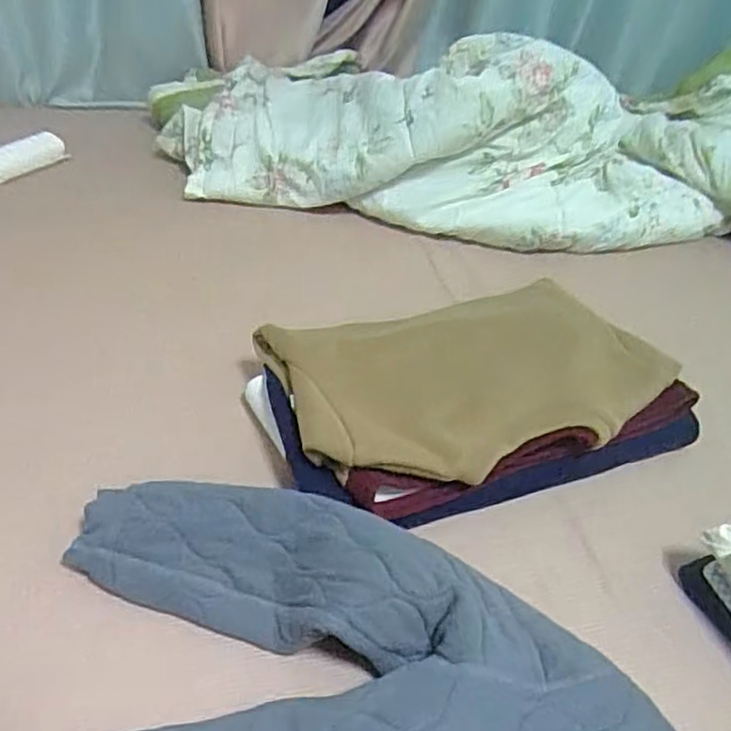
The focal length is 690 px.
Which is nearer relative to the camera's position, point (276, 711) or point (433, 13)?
point (276, 711)

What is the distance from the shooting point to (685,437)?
71.4cm

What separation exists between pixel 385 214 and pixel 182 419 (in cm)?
51.6

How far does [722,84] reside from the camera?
1.135 m

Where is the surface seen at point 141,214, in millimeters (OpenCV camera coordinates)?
(-361, -244, 1120)

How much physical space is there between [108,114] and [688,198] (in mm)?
961

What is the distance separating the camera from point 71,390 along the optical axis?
1.187 metres

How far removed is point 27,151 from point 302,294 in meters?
0.468

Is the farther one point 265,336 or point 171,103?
point 171,103

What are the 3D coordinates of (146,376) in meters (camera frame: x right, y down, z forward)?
(-0.389, 0.020, 1.226)

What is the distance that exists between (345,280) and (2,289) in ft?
1.972

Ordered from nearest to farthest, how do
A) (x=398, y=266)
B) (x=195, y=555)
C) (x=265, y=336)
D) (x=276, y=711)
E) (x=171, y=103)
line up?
(x=276, y=711), (x=195, y=555), (x=265, y=336), (x=398, y=266), (x=171, y=103)

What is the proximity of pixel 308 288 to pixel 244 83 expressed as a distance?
13.62 inches

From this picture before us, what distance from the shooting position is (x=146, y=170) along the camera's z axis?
3.835 ft

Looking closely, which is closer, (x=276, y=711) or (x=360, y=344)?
(x=276, y=711)

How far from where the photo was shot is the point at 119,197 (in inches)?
44.23

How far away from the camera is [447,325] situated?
29.03 inches

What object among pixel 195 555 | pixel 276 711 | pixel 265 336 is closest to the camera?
pixel 276 711

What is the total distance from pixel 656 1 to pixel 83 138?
112.3 cm

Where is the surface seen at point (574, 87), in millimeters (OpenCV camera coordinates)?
(295, -392, 995)

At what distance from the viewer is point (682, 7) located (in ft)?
4.541

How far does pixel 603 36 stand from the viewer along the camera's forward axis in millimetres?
1432

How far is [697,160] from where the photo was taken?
1.080 metres
